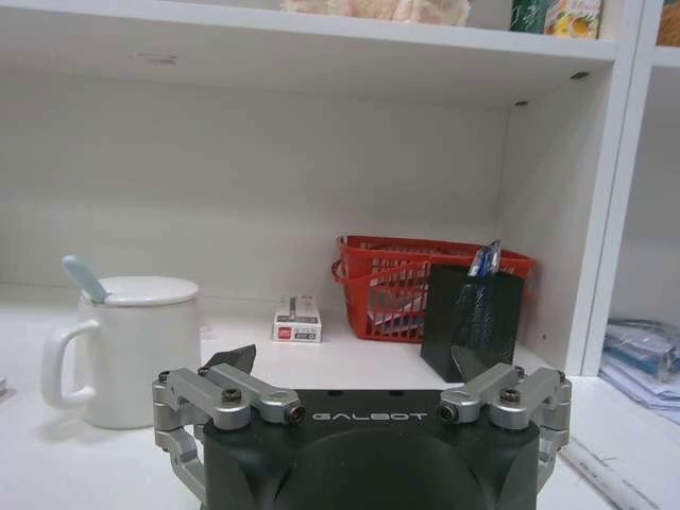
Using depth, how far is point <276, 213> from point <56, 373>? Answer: Somewhere around 426 millimetres.
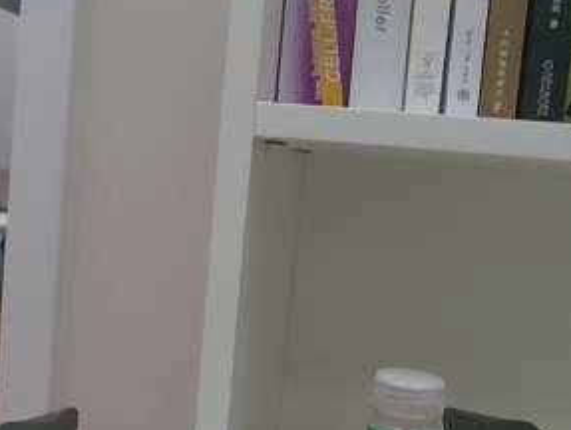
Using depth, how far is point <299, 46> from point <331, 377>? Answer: Somewhere around 297 millimetres.
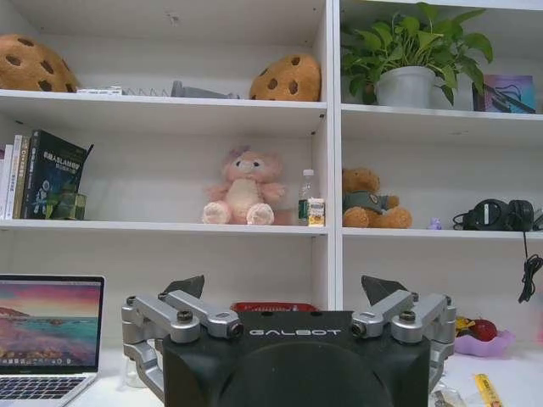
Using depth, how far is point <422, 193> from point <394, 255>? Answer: Somewhere around 241 millimetres.
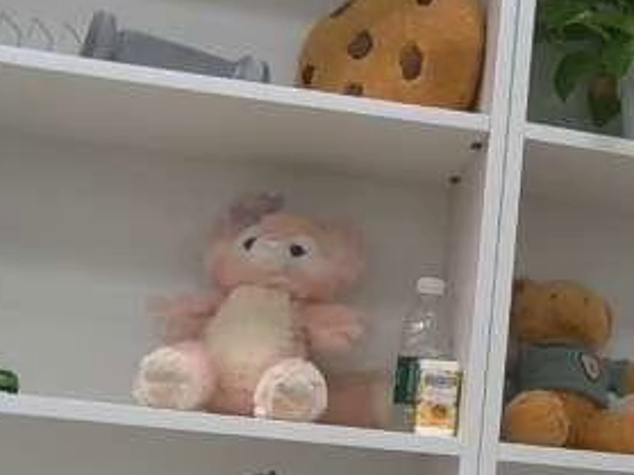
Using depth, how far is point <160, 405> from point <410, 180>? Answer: Somewhere around 442 millimetres.
